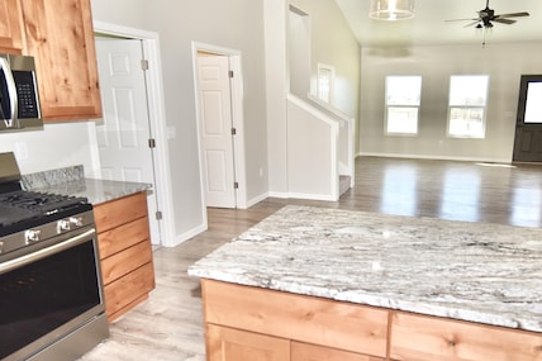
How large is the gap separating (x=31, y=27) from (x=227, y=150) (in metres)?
3.17

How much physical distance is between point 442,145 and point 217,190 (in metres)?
6.84

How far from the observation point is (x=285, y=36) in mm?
5816

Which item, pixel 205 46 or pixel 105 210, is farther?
pixel 205 46

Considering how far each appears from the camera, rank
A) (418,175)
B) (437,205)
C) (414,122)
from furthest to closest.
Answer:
(414,122) > (418,175) > (437,205)

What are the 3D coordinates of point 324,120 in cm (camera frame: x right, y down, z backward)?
(82, -88, -579)

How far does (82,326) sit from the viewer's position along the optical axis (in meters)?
2.48

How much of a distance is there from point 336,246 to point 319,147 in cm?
445

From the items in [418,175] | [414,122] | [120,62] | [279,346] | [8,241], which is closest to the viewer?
[279,346]

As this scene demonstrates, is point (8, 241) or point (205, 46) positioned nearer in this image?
point (8, 241)

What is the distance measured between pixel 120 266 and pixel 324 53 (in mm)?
5973

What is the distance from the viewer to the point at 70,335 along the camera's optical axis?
7.88ft

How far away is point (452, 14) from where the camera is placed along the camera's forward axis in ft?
24.6

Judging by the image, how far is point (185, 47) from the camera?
4324 millimetres

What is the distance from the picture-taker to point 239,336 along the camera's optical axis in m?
1.43

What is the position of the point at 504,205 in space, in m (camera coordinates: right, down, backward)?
(3.46, 0.37, -5.45)

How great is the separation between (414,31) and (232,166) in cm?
587

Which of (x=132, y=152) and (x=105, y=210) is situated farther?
(x=132, y=152)

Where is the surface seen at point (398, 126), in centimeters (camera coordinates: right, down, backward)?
(349, -148, -1042)

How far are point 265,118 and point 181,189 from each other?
2.19 m

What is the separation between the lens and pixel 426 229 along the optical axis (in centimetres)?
170

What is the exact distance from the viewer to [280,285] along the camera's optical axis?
1.29 m

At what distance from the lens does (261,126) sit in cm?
605
